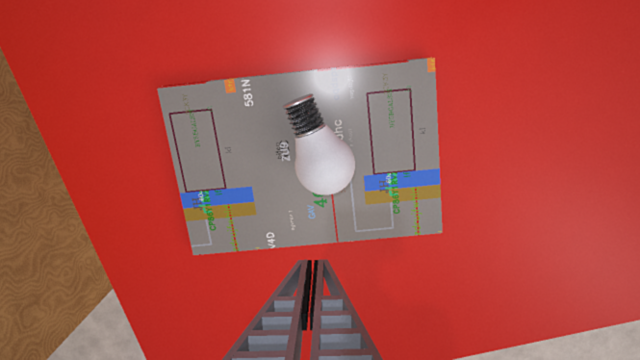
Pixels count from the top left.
To line the gripper up with the spot at column 336, row 65, it should move 1.2 cm right and 7.5 cm up.
Looking through the camera, the bulb is about 26.8 cm away.
The depth of the book is 31.3 cm.
